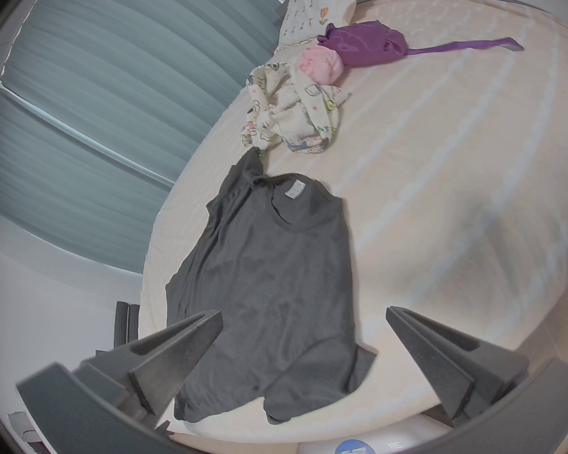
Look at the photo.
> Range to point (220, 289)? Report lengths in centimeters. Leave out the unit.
32.1
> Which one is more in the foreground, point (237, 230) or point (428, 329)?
point (428, 329)
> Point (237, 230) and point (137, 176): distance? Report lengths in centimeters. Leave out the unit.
169.4
